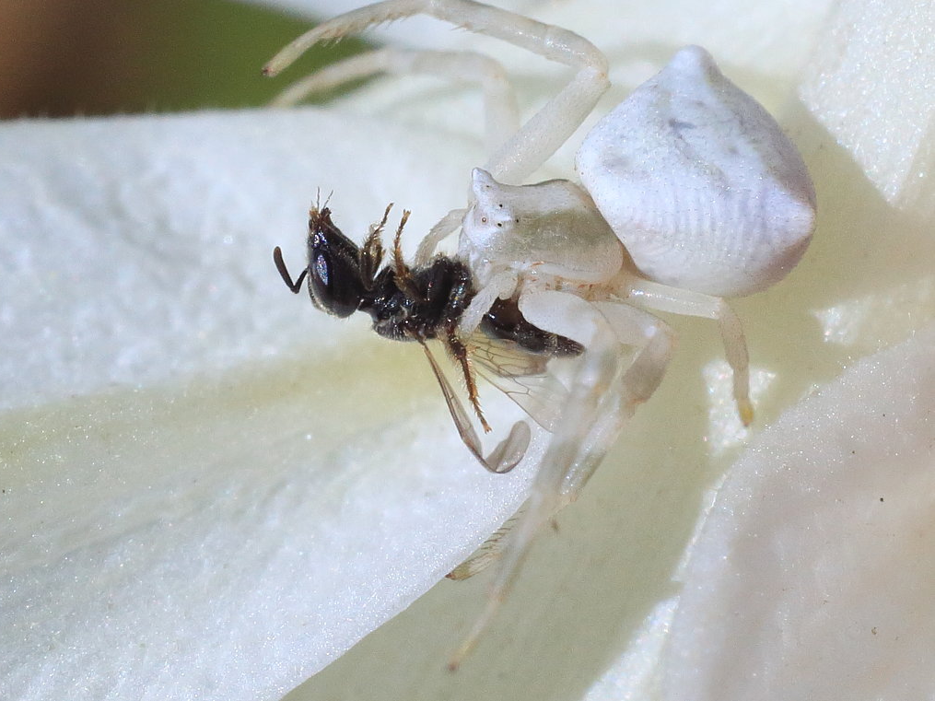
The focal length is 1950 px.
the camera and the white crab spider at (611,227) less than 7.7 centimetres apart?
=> Yes.
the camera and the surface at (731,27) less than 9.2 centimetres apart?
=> Yes.
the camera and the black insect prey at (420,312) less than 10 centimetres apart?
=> Yes.
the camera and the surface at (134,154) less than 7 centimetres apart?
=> Yes.
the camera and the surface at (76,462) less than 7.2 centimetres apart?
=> Yes.
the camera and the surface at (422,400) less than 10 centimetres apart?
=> Yes.
